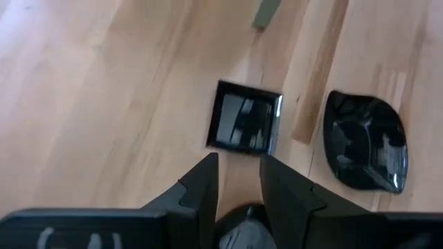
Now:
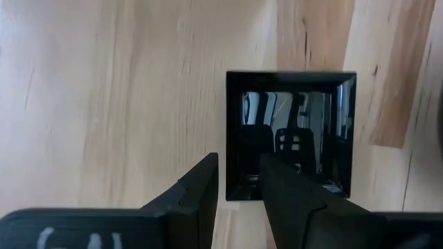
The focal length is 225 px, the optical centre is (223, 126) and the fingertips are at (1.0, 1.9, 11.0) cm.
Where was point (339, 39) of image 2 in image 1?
[280, 76]
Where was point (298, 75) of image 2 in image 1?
[255, 90]
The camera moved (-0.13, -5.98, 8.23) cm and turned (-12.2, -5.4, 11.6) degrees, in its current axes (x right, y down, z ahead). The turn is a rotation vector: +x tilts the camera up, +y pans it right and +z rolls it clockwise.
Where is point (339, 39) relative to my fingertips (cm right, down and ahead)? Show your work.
In image 1: (280, 76)
Lens distortion: small
Without the rotation = (280, 76) rotated by (12.2, 5.4, -11.6) degrees = (291, 6)
Parallax in x = 291 − 339 = -48 px
Pixels from centre = 291 − 223 = 68 px
Depth = (focal length × move right − pixels from centre × move ahead) ÷ parallax = (225 × (-0.13) − 68 × 8.23) ÷ (-48) = (-29.25 − 559.64) ÷ (-48) = -588.89 ÷ (-48) = 12.3 cm
Right of the camera = (x − centre x) × depth ÷ focal length = (339 − 223) × 12.3 ÷ 225 = 6.3 cm
Down from the camera = (y − centre y) × depth ÷ focal length = (39 − 126) × 12.3 ÷ 225 = -4.8 cm
Offset = (right, down, depth) − fingertips = (6.3, -4.8, 12.3) − (1.0, 1.9, 11.0) = (5.3, -6.7, 1.3) cm
Between the fingers? no
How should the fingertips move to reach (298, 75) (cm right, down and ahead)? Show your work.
In image 1: (255, 90)
Lens distortion: small
Without the rotation = (255, 90) rotated by (12.2, 5.4, -11.6) degrees = (266, 29)
Parallax in y = 29 − 75 = -46 px
Pixels from centre = 29 − 126 = -97 px
Depth = (focal length × move down − pixels from centre × move ahead) ÷ parallax = (225 × (-5.98) − (-97) × 8.23) ÷ (-46) = (-1345.5 − (-798.31)) ÷ (-46) = -547.19 ÷ (-46) = 11.9 cm
Right of the camera = (x − centre x) × depth ÷ focal length = (298 − 223) × 11.9 ÷ 225 = 4.0 cm
Down from the camera = (y − centre y) × depth ÷ focal length = (75 − 126) × 11.9 ÷ 225 = -2.7 cm
Offset = (right, down, depth) − fingertips = (4.0, -2.7, 11.9) − (1.0, 1.9, 11.0) = (3.0, -4.6, 0.9) cm
Between the fingers? no
